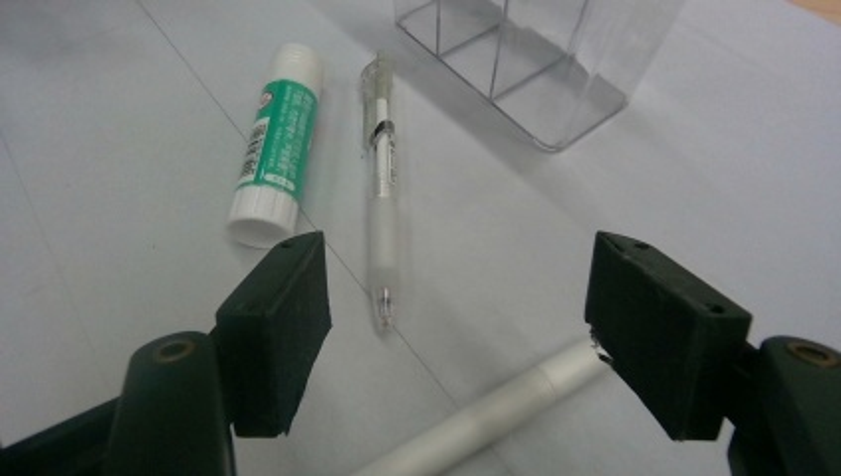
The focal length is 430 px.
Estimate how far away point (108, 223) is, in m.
0.184
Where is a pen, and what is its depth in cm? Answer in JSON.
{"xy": [383, 276], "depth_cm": 16.8}
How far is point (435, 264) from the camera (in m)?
0.173
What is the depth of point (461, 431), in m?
0.133
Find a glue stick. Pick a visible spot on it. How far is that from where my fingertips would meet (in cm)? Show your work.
Where the fingertips would meet: pixel (453, 262), depth ≈ 11.2 cm
Glue stick: pixel (270, 185), depth ≈ 16.2 cm
Ahead = object depth − fingertip depth = 16.2 − 11.2 = 5.0 cm
Right of the fingertips ≈ -6.5 cm
Down from the fingertips ≈ -2.6 cm
Total distance = √(ahead² + right² + down²) = √(5.0² + (-6.5)² + (-2.6)²) = 8.6 cm
